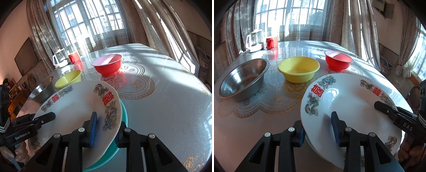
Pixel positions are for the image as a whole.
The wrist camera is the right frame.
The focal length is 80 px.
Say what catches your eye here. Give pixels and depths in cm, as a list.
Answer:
- white dragon-patterned plate (348, 106): 16.1 cm

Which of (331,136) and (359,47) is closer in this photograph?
(331,136)

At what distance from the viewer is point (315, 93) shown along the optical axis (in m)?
0.136

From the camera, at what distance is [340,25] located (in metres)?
0.728

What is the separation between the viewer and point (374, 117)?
144mm

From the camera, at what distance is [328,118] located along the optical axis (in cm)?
12.4

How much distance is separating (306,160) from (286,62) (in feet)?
0.828

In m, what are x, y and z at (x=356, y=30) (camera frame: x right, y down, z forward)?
(0.452, -0.743, 0.693)

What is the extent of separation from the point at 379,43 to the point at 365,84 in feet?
6.956

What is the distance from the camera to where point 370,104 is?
16.4 centimetres

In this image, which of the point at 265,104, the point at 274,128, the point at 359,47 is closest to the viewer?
the point at 274,128

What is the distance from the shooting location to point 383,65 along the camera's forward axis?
141.4 centimetres

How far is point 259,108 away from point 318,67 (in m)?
0.178

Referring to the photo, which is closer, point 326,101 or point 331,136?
point 331,136

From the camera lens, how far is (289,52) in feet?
1.298

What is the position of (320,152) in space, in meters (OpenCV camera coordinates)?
(0.001, 0.061, 0.066)

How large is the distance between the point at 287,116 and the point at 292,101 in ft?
0.127

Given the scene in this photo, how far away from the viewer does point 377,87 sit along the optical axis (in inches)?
6.58
